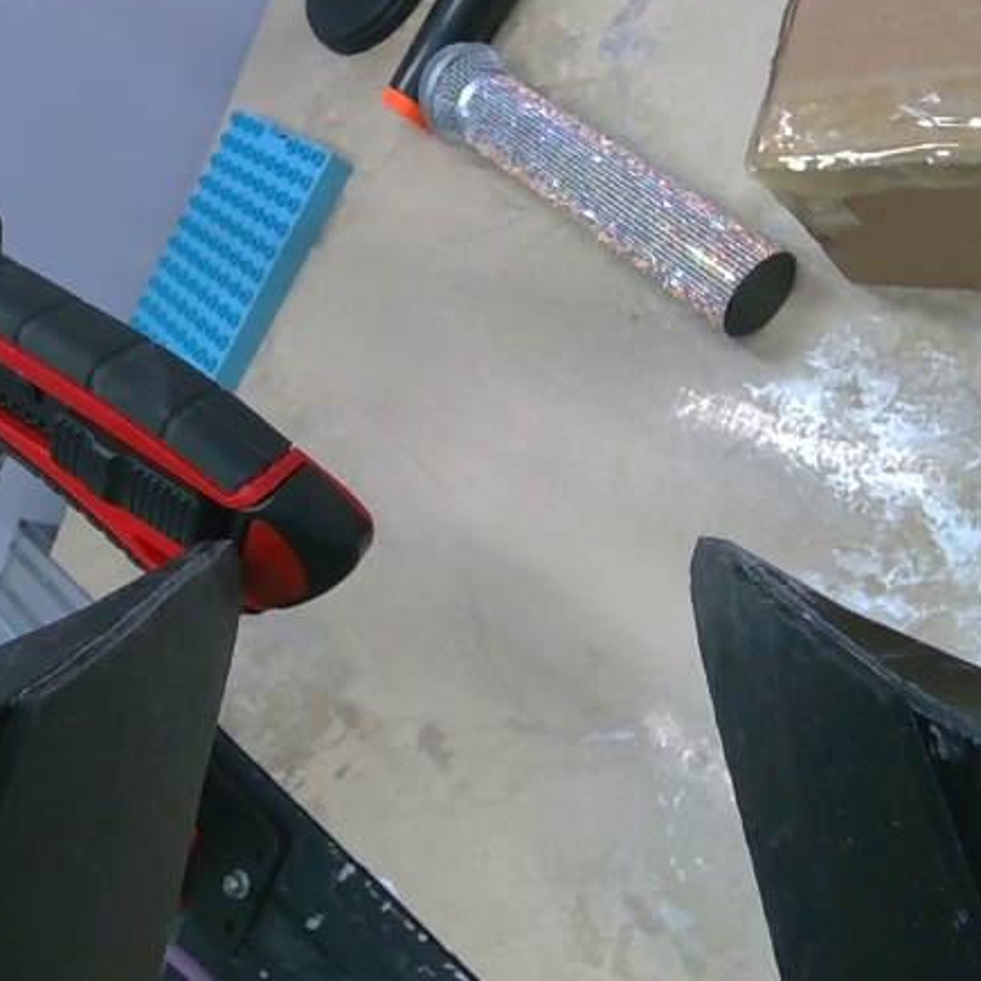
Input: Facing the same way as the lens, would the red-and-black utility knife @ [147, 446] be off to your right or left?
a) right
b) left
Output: b
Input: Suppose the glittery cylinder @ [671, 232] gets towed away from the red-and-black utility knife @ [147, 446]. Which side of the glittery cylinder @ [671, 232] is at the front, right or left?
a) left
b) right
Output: b
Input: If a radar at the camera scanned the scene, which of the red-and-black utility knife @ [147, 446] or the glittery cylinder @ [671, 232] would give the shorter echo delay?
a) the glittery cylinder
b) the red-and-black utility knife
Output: b
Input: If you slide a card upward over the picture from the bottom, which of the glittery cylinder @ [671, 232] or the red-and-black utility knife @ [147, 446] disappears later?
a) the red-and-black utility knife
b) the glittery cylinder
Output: b
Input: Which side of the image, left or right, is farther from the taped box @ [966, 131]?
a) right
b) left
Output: b
